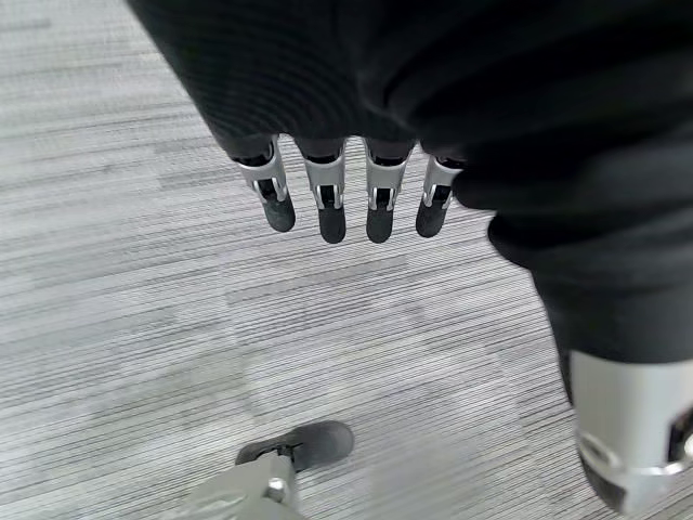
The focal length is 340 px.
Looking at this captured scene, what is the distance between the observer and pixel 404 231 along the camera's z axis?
635mm

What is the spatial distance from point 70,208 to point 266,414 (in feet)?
1.46

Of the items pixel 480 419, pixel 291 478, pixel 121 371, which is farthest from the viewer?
pixel 480 419

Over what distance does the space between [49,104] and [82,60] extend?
10.7cm

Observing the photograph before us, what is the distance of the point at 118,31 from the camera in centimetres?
63.6

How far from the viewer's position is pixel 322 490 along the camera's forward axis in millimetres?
494

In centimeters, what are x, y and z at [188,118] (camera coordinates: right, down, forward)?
(-29.7, -28.9, 61.2)

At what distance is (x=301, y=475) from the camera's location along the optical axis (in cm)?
49.4

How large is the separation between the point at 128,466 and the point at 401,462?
0.39m

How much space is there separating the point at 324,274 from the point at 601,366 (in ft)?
1.70

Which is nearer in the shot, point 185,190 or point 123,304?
point 123,304

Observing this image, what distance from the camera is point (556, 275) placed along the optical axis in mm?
69

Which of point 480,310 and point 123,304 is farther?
point 480,310

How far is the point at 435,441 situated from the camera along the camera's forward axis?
53.9 cm

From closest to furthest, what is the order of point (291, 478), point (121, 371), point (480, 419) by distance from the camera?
point (291, 478), point (121, 371), point (480, 419)

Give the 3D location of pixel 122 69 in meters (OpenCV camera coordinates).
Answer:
(-0.420, -0.382, 0.617)

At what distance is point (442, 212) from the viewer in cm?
19.4

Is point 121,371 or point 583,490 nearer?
point 121,371

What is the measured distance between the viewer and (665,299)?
61 millimetres

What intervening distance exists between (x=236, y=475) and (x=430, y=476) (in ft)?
1.05

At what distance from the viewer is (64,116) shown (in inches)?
22.58

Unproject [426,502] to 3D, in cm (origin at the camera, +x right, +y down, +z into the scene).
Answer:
(10.9, 33.8, 51.6)

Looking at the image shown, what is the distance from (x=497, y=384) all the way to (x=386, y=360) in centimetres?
20.1
